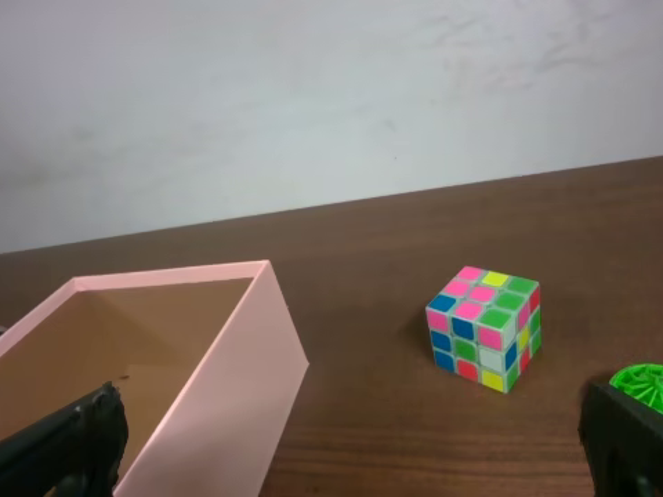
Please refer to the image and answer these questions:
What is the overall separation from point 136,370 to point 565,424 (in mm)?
354

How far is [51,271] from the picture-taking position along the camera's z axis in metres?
0.69

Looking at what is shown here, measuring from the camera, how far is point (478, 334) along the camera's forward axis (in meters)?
0.28

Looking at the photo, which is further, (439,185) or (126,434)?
(439,185)

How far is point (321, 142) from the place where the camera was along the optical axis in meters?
0.62

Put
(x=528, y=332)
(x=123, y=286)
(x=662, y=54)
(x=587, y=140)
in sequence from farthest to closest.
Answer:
(x=587, y=140) → (x=662, y=54) → (x=123, y=286) → (x=528, y=332)

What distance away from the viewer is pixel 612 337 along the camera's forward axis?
0.31 m

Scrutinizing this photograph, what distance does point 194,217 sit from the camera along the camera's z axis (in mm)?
724

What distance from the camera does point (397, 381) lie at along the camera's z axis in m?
0.33

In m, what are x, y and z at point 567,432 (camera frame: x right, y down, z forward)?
(0.139, 0.108, 0.259)

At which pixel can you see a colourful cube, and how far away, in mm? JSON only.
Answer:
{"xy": [486, 329], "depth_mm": 274}

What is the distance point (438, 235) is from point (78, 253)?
0.58 metres

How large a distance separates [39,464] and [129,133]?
2.254ft

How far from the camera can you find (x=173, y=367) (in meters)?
0.40

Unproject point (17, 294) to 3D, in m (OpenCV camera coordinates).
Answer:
(-0.451, 0.066, 0.649)

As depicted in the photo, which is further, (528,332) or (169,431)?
(528,332)

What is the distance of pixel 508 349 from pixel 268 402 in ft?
0.52

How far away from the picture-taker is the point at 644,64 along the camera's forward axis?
1.621ft
